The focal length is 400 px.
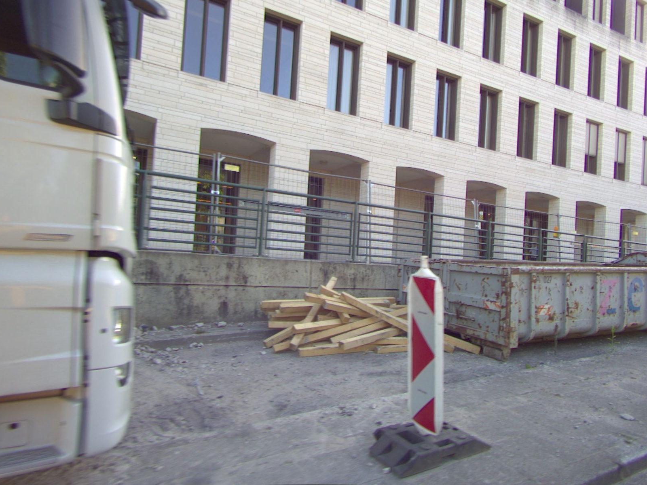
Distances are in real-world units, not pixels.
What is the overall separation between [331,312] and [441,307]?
5.85 ft

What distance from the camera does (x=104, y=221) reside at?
2.09m

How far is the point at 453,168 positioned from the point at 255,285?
12.1m

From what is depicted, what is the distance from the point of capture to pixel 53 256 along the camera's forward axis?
2001mm

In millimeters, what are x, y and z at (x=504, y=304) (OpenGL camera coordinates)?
(2462, -822, -5475)

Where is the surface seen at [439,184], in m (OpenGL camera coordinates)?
(4.67, 2.27, -16.22)

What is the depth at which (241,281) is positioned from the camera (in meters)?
6.84

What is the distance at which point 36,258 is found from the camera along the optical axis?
1.98 m

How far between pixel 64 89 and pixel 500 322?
5326mm

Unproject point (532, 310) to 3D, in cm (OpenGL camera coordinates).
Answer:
(299, -94, -576)

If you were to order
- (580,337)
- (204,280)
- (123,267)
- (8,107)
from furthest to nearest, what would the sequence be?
(580,337), (204,280), (123,267), (8,107)

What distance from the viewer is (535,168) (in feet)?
61.2

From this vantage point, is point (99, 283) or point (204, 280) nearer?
point (99, 283)

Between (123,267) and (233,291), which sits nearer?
(123,267)

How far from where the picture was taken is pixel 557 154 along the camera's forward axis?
788 inches

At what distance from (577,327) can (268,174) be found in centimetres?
946

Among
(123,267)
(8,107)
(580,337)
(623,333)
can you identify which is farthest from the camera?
(623,333)

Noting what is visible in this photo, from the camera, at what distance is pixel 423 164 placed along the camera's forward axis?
1571 cm

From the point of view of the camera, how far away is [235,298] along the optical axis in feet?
22.4

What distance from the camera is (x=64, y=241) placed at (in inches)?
78.4

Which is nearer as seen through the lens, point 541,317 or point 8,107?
point 8,107

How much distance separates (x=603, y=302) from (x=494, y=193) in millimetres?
12393

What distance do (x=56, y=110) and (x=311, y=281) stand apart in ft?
19.0
